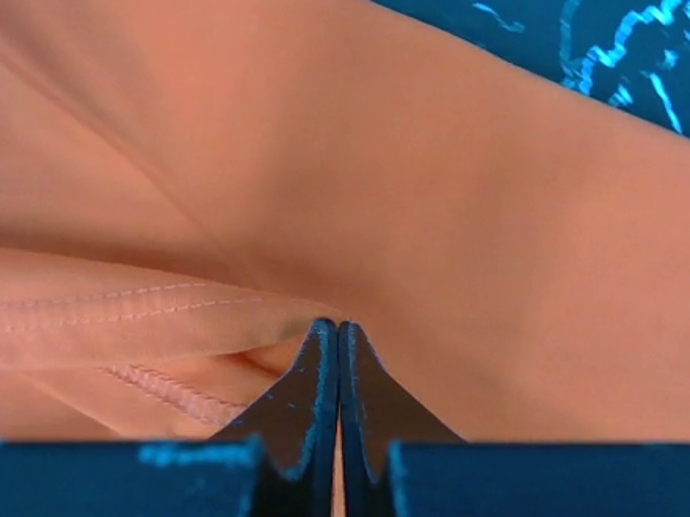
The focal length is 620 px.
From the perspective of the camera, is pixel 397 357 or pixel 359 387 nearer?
pixel 359 387

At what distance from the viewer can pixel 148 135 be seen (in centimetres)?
16.9

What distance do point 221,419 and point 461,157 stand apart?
0.096 meters

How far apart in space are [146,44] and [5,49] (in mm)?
38

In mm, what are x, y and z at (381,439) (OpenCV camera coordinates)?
(5, 23, 79)

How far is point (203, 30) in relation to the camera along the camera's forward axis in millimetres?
167

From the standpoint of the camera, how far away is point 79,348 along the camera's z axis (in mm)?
162

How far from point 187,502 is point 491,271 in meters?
0.147

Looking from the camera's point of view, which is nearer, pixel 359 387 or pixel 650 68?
pixel 359 387

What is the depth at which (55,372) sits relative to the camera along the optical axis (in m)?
0.170

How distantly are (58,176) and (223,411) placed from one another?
0.079 metres

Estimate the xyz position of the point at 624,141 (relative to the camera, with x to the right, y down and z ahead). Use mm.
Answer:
(75, -31, 163)

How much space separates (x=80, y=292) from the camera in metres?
0.160

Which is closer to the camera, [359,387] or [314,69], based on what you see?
[359,387]

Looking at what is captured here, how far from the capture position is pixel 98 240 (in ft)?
0.575

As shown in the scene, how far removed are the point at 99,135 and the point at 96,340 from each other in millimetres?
56

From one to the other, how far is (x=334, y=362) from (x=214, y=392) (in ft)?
0.203

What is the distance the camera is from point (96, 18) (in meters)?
0.167

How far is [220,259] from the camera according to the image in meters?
0.173

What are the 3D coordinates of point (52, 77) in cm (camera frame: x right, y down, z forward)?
(-8.0, -4.9, 16.6)

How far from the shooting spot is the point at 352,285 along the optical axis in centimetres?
17.3
